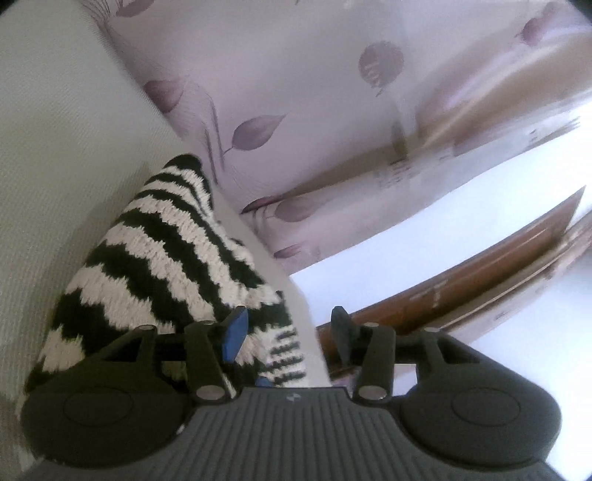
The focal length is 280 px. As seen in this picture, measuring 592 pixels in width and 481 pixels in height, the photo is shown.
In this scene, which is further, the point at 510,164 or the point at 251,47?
the point at 510,164

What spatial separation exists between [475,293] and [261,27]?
1.429 meters

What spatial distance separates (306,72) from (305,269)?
0.518 m

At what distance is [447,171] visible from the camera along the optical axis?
0.542 metres

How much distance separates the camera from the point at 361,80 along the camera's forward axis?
37.1 centimetres

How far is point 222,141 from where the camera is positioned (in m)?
0.402

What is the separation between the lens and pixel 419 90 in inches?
15.71

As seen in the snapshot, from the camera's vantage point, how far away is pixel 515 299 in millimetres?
1064

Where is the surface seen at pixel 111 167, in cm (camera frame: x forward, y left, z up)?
(17.6, 14.1, 5.8)

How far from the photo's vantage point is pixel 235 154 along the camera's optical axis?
42.8 cm

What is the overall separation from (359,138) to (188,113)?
0.938ft

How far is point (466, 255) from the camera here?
0.908 m

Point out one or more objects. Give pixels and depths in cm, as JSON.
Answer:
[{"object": "mauve leaf-print curtain", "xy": [296, 93], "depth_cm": 36.9}, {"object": "brown wooden rail", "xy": [463, 274], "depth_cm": 100.3}]

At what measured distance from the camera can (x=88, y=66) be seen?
167 mm

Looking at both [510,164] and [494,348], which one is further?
[494,348]

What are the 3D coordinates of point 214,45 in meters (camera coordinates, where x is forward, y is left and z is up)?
(0.275, 0.101, 0.247)

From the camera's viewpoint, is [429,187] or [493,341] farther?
[493,341]

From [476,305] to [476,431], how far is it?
4.607ft
